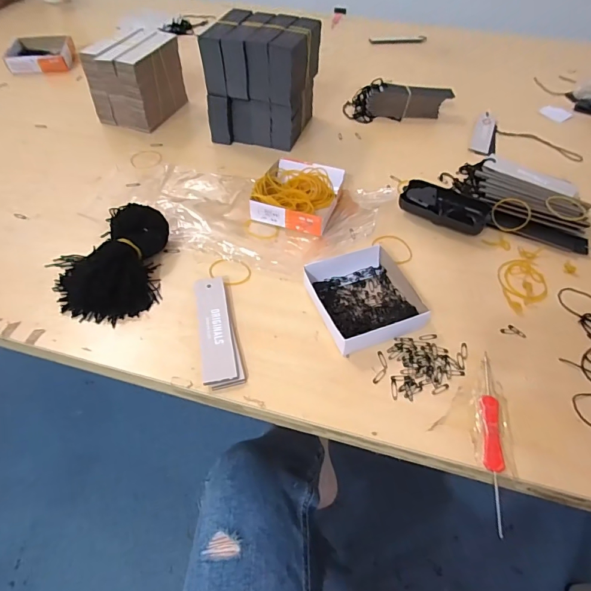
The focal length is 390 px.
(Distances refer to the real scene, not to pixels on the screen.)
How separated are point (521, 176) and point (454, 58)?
0.460 m

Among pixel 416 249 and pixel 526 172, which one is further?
pixel 526 172

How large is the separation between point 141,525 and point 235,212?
2.771ft

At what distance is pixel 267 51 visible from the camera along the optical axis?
513 mm

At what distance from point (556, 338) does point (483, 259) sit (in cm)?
12.1

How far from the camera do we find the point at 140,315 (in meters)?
0.416

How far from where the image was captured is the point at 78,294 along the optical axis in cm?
42.0

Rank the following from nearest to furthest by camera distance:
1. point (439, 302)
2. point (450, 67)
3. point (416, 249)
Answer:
point (439, 302) < point (416, 249) < point (450, 67)

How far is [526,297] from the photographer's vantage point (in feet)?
1.428

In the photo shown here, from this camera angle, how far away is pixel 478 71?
0.828 metres

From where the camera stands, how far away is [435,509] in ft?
3.079

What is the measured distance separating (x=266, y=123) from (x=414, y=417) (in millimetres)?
464

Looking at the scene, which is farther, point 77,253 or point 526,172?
point 526,172

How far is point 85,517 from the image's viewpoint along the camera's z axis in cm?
94.0

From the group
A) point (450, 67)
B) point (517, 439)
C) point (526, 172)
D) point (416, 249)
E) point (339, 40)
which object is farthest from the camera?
point (339, 40)

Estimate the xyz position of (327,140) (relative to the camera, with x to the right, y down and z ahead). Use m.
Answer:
(0.053, -0.256, 0.647)

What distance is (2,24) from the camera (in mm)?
912

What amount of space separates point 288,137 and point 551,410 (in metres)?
0.486

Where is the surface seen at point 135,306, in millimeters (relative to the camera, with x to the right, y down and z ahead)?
(-167, 12, 410)

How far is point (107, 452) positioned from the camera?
1.009m

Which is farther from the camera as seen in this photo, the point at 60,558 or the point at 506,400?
the point at 60,558

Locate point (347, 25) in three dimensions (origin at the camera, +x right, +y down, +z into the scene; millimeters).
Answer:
(133, -694, 1008)

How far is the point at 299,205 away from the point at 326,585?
1.460 feet
